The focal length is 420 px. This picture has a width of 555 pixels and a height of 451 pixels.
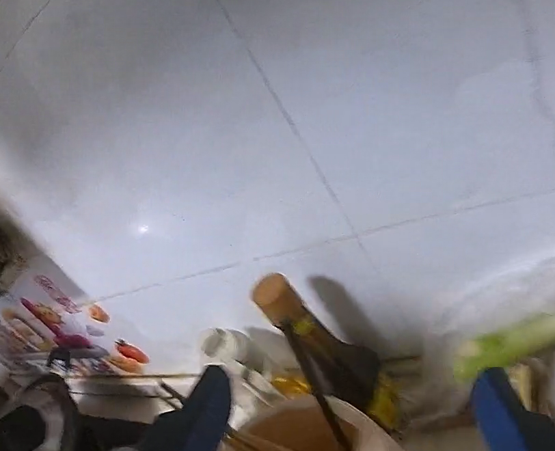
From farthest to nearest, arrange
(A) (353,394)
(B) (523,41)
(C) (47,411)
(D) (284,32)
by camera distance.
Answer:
(C) (47,411), (A) (353,394), (D) (284,32), (B) (523,41)

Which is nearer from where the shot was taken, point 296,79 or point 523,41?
point 523,41

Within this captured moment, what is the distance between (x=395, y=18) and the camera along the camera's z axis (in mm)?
217

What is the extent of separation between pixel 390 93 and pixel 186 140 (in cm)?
15.6

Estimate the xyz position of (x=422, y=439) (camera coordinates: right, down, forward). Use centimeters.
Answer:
(15.9, 24.4, 41.8)

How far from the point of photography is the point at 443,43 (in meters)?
0.216

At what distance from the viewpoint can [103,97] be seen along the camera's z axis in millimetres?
314

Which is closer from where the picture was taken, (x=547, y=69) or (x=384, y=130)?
(x=547, y=69)

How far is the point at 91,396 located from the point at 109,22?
69.4 centimetres

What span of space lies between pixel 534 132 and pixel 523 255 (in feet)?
0.348

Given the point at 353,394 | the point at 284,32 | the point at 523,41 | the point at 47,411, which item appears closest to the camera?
the point at 523,41

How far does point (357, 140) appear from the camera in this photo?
27.6 centimetres

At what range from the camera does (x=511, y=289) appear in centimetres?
29.1

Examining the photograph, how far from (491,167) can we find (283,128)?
144 mm

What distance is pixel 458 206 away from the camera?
0.281 m

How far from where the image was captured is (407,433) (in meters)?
0.428

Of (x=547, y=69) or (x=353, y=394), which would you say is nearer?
(x=547, y=69)

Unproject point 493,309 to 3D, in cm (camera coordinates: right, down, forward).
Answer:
(17.2, 6.6, 30.2)

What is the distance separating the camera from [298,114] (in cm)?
27.7

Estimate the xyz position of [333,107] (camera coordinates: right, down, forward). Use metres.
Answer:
(0.034, -0.077, 0.266)

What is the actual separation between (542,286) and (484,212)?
0.076 metres

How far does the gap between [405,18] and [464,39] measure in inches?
1.41

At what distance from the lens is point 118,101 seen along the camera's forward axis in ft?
1.028
